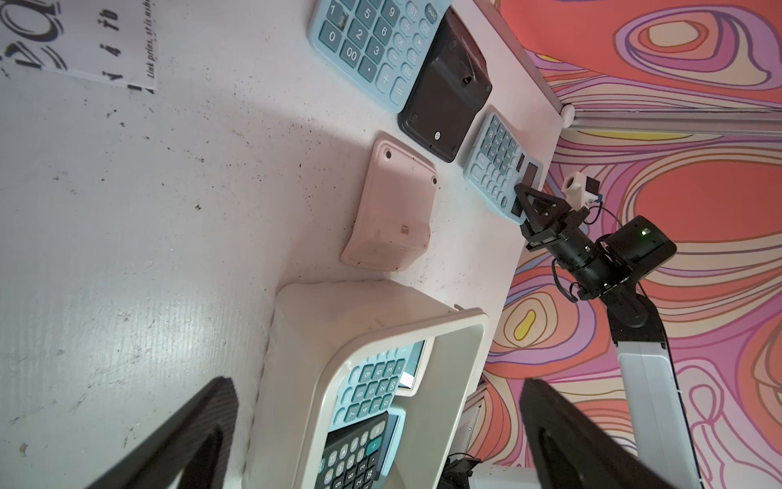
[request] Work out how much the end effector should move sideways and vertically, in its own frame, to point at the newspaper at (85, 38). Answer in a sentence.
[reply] The in-plane displacement from the gripper axis to the newspaper at (85, 38) amounts to 14.8 cm left and 11.0 cm up.
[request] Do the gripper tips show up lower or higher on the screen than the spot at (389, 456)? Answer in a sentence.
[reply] In the image, the gripper tips appear higher than the spot at (389, 456).
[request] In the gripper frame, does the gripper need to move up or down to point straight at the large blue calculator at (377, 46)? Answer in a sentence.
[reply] In the end effector's frame, pointing straight at the large blue calculator at (377, 46) requires the gripper to move up.
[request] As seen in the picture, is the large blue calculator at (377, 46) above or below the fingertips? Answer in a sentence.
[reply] The large blue calculator at (377, 46) appears above the fingertips in the picture.
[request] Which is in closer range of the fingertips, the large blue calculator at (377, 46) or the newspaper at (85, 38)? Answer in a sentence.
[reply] The fingertips lie closer to one of the large blue calculator at (377, 46) and the newspaper at (85, 38): the newspaper.
